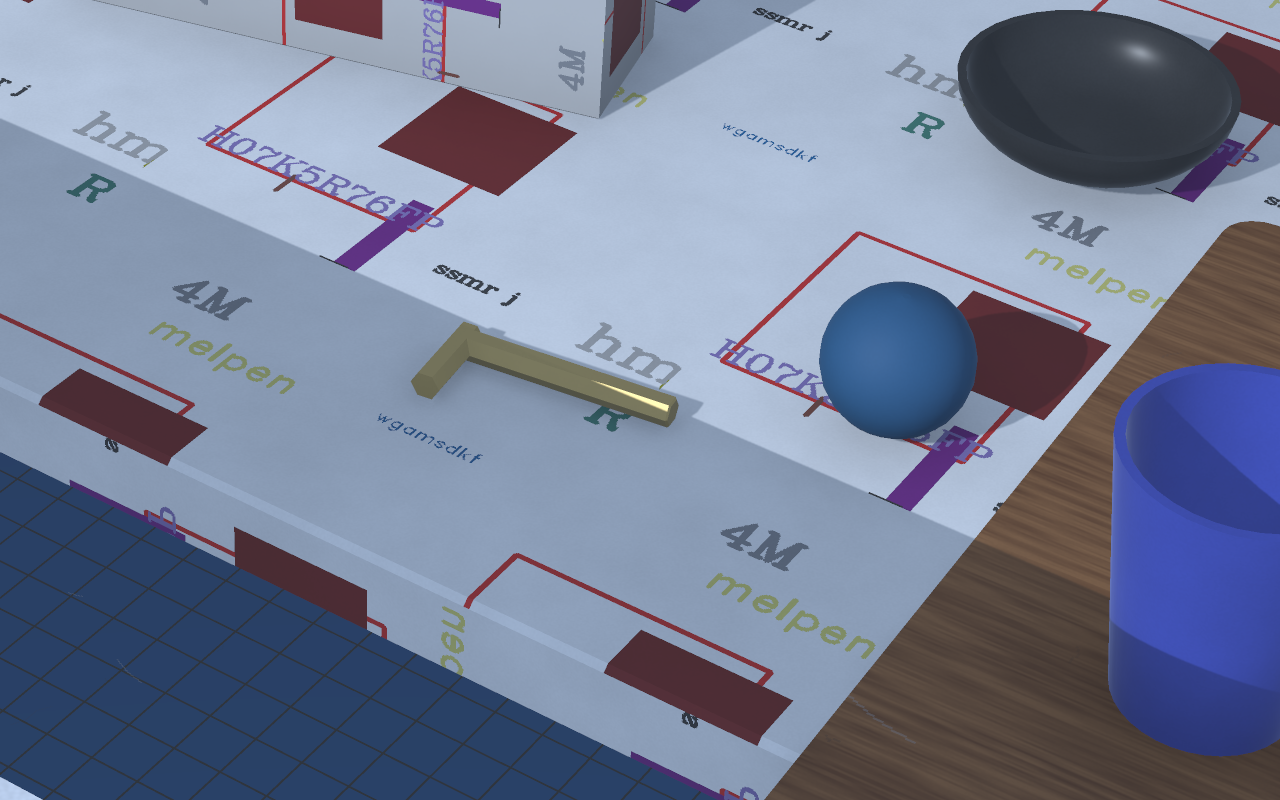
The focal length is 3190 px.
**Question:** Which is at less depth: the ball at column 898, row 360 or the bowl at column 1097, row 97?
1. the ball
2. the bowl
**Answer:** 1.

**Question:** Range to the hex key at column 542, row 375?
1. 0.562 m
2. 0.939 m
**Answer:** 2.

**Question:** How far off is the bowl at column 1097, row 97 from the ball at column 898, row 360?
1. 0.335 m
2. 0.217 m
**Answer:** 2.

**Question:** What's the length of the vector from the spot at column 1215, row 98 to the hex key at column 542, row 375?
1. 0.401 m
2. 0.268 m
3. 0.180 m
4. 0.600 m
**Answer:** 2.

